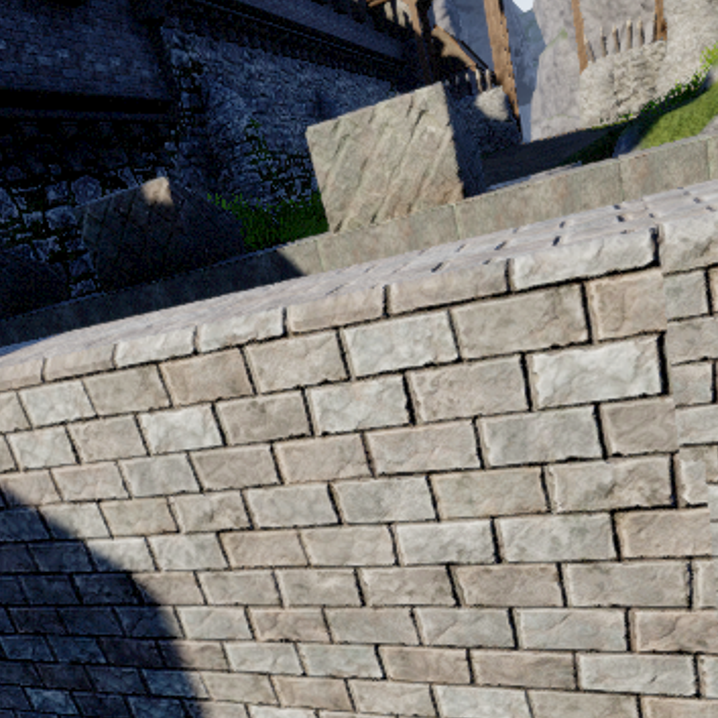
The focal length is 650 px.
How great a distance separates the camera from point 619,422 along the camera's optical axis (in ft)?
6.54

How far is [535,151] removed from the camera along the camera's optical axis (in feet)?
99.3

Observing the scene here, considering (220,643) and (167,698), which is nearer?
(220,643)

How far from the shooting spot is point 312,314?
222 cm

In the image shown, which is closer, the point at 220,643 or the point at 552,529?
the point at 552,529

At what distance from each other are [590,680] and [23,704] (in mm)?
3175

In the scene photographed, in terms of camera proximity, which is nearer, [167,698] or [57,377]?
[57,377]

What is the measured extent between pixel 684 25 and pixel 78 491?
118 ft

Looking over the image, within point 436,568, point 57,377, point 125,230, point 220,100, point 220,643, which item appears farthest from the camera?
point 220,100

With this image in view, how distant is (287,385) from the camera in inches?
91.2

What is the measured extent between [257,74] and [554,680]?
91.4 ft

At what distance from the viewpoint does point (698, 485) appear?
1.97m

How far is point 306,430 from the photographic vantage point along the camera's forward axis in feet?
7.71

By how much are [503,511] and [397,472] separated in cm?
38

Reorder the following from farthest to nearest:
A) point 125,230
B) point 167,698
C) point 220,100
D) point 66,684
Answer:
point 220,100 → point 125,230 → point 66,684 → point 167,698

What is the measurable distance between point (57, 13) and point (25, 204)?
3696 millimetres

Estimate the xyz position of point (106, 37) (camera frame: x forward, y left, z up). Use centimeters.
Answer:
(1354, 503, 627)

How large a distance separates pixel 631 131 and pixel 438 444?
2267cm

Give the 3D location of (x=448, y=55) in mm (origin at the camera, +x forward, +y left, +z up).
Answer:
(47923, -6029, 20500)

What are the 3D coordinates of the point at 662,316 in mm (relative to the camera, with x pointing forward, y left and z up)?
(1875, -840, 107)

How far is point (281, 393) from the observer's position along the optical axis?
7.67ft

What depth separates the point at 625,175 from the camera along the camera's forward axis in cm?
544

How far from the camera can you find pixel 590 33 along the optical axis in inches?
2774
